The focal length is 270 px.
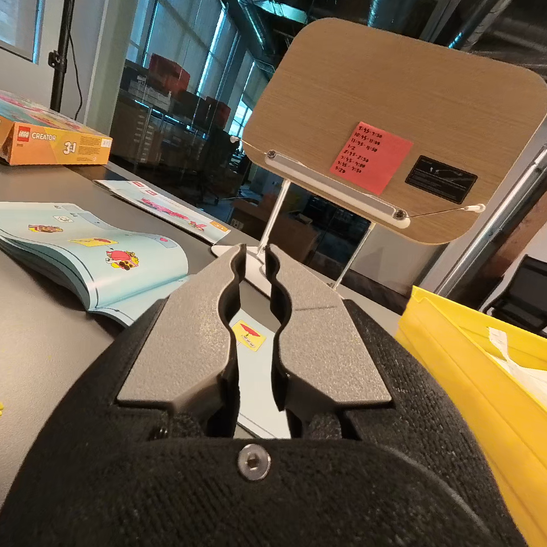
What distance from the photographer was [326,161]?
38.9 centimetres

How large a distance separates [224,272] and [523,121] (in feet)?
1.40

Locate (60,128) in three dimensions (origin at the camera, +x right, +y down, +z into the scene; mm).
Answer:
(-354, -240, 430)

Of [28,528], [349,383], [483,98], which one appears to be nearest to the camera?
[28,528]

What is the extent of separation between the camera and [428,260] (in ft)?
12.78

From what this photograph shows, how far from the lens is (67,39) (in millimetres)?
718

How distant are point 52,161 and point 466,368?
614 millimetres

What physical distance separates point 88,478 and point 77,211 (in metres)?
0.38

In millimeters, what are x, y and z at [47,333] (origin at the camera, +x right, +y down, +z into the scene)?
(-149, 40, 172)

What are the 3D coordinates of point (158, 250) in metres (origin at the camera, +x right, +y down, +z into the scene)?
(-0.122, -0.024, 0.282)

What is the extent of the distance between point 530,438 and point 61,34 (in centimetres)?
117.6

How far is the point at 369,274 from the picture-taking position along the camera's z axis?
408.2 centimetres

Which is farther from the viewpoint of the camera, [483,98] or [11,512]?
[483,98]

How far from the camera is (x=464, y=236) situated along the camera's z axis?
3.66 meters

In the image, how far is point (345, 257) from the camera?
421.8 centimetres

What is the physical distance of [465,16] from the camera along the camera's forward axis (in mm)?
2485

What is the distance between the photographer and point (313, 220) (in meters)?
4.23

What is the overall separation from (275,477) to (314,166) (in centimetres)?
39.5

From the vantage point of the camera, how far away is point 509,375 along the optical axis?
0.19 metres

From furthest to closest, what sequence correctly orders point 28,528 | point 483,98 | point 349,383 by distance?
point 483,98 > point 349,383 > point 28,528

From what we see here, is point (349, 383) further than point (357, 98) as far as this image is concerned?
No

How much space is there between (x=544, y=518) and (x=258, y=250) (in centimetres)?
40.4

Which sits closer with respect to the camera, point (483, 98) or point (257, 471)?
point (257, 471)
